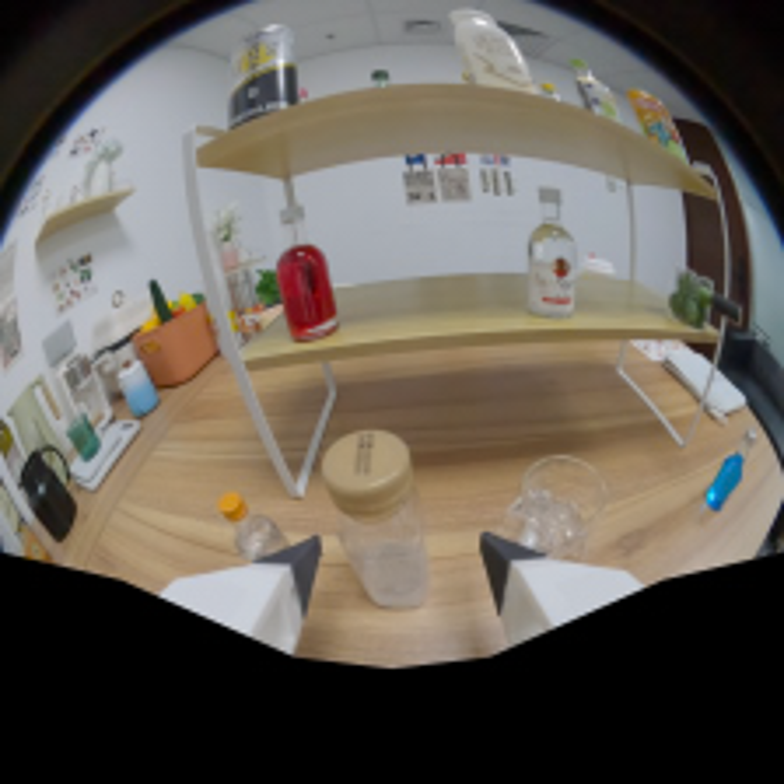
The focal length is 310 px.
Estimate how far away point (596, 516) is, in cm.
15.3
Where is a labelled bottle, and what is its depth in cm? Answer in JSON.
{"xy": [257, 537], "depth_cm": 18.1}
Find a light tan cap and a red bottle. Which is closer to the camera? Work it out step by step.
Light tan cap: at (365, 474), depth ≈ 11.7 cm
Red bottle: at (302, 274), depth ≈ 19.1 cm
Depths: 11.7 < 19.1
Answer: light tan cap
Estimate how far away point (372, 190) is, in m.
1.61
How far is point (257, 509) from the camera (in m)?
0.28
